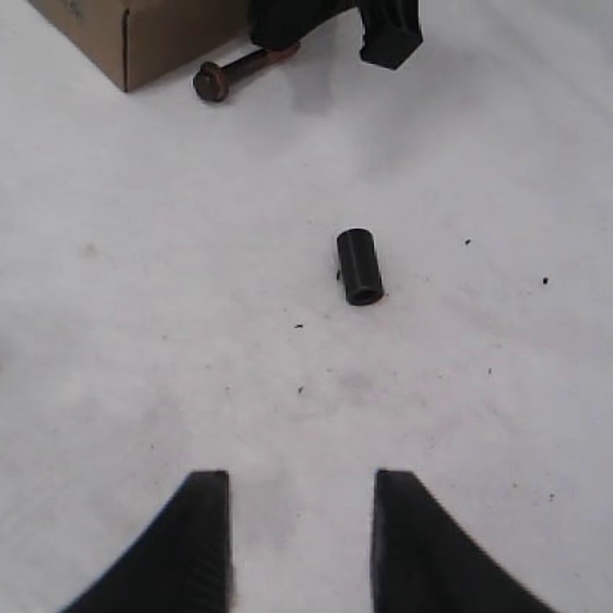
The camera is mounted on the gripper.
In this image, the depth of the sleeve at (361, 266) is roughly 339 mm.
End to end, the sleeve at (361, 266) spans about 37 mm.
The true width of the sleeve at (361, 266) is 19 mm.
